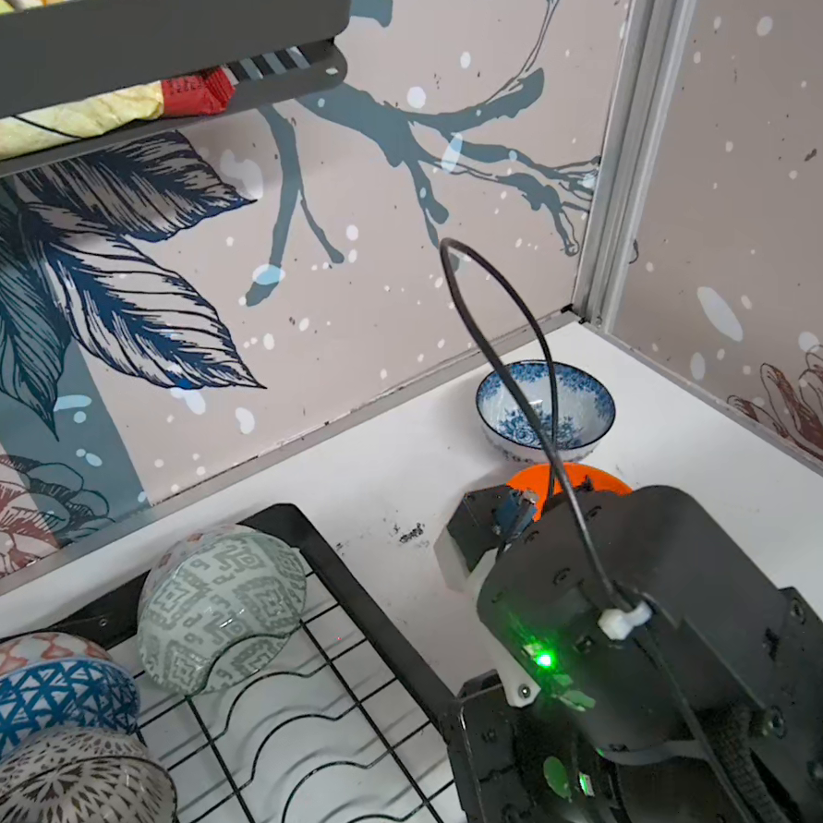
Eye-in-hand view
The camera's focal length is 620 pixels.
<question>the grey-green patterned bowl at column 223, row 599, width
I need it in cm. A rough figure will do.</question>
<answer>roughly 11 centimetres</answer>
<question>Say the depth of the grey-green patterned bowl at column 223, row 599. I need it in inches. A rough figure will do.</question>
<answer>Its depth is about 16 inches.</answer>
